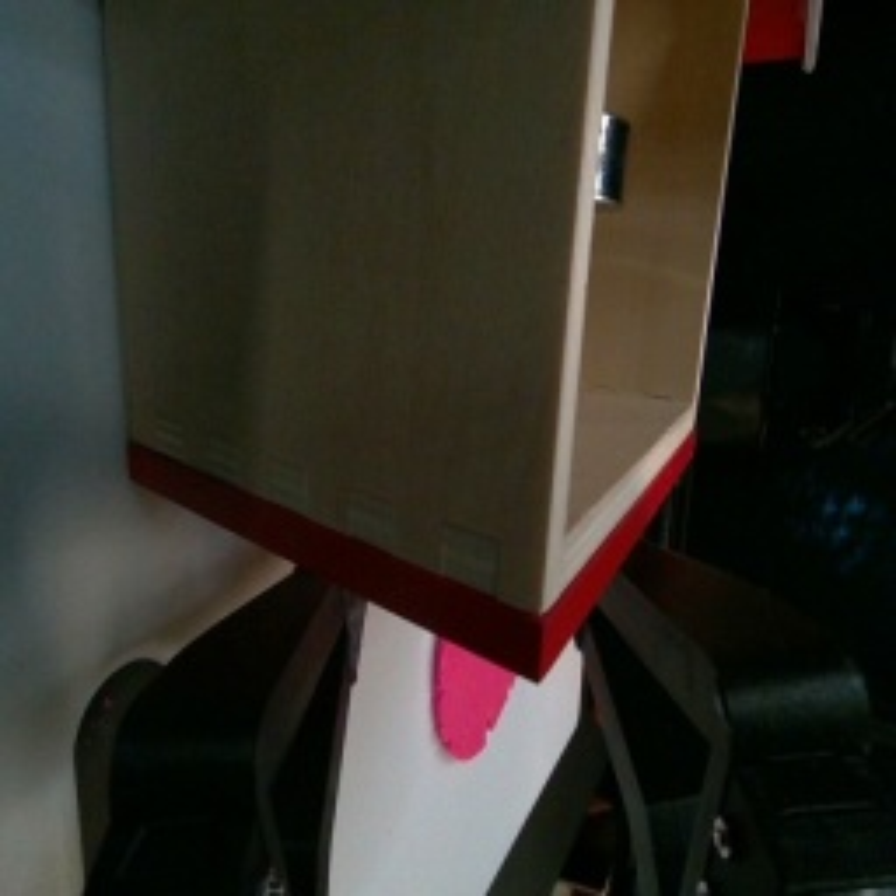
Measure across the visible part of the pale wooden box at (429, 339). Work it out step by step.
Actual size ≈ 12.1 cm
Edge pixels: (124, 339), (705, 339)
Size in pixels = 705 - 124 = 581 px
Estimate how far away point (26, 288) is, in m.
0.079
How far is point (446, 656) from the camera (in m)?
0.191
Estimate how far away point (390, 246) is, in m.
0.064
